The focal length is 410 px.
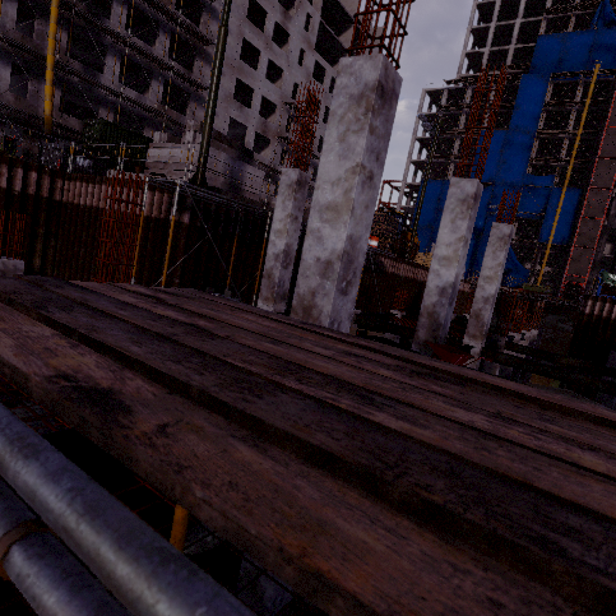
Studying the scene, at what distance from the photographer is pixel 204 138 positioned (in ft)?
49.8

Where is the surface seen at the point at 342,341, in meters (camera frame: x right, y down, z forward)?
(0.15, 0.14, 1.69)

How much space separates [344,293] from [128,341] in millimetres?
4364

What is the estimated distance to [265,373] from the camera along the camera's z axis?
3.23 feet

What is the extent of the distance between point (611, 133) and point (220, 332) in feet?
229

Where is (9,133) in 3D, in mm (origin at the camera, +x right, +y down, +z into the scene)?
(-24309, -14249, 35088)

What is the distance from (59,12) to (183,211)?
2757 centimetres

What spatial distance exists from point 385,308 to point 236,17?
3445cm

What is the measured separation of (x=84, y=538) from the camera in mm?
436

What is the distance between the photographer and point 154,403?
71 cm

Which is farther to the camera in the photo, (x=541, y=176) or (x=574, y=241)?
(x=541, y=176)

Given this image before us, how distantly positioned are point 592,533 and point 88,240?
19470mm

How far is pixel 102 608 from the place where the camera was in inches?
18.4

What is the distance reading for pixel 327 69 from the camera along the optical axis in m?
55.2

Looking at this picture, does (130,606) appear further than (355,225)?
No

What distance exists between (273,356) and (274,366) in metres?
0.12

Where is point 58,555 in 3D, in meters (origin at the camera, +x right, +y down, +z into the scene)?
(-0.32, 0.32, 0.54)

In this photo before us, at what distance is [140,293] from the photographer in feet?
6.19

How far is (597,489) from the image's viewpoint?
0.66 m

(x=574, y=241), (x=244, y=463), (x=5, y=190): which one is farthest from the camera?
(x=574, y=241)

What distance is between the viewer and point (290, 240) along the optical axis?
1208 centimetres

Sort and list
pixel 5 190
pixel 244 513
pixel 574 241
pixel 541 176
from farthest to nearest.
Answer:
pixel 541 176 → pixel 574 241 → pixel 5 190 → pixel 244 513

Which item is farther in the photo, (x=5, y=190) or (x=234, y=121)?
(x=234, y=121)
